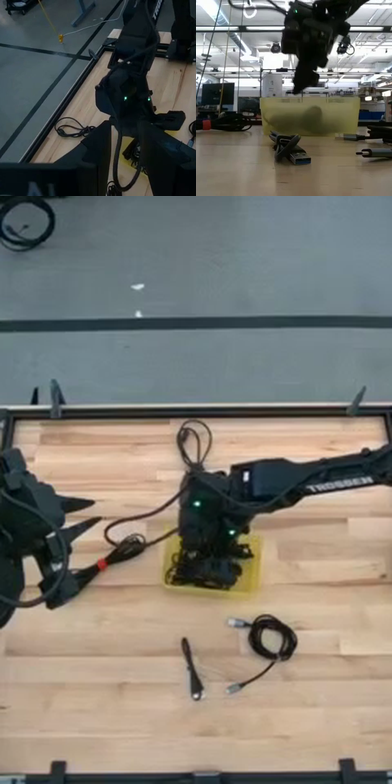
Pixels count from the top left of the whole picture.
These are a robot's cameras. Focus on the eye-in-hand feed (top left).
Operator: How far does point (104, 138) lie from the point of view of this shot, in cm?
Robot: 7.9 cm.
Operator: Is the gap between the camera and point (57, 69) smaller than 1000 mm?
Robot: No.
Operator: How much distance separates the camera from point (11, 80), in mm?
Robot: 2433 mm.
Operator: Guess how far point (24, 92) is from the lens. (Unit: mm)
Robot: 2205 mm.
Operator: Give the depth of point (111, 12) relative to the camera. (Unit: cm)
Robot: 290.5 cm.
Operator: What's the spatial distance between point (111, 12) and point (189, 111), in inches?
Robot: 108.8 in.
